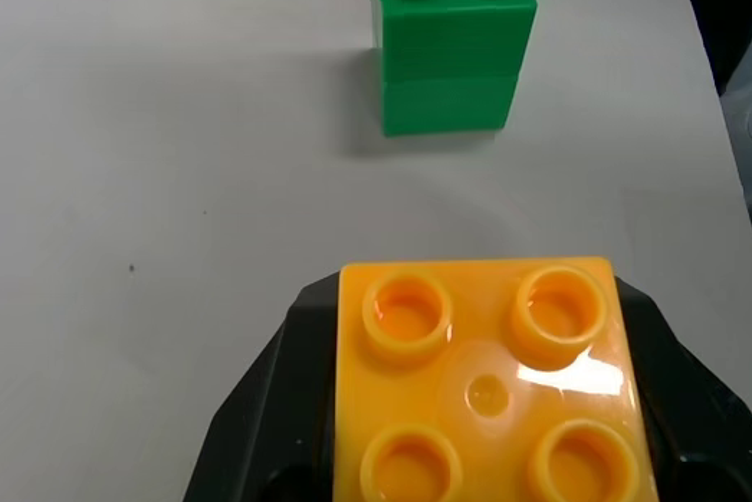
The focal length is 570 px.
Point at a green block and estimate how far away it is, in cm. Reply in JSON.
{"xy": [455, 17], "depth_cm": 11.4}
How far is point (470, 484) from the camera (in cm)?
5.9
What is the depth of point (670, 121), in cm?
14.5
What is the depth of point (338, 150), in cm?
13.8
